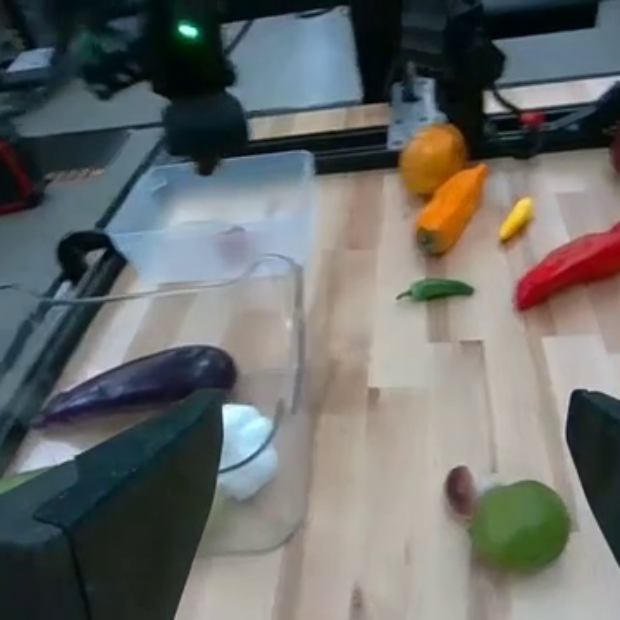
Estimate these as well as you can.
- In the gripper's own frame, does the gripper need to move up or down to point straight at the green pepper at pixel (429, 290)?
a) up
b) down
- b)
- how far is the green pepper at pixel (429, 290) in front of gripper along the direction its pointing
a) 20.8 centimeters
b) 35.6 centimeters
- b)
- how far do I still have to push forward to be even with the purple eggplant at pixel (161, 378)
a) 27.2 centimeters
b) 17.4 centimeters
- a)
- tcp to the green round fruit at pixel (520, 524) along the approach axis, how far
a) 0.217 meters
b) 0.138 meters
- b)
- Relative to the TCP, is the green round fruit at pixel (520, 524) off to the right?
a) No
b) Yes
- b)
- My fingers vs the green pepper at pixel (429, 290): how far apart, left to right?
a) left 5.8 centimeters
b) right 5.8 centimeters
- b)
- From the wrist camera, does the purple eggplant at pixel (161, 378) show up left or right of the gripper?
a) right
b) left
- b)
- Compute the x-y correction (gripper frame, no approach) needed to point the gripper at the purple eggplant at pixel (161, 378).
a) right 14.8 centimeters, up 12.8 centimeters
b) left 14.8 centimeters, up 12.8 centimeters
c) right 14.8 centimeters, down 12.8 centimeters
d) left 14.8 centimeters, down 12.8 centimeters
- d)
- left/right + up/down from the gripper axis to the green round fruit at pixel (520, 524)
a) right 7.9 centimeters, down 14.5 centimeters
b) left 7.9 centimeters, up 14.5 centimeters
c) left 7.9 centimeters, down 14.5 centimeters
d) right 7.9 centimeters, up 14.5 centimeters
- a)
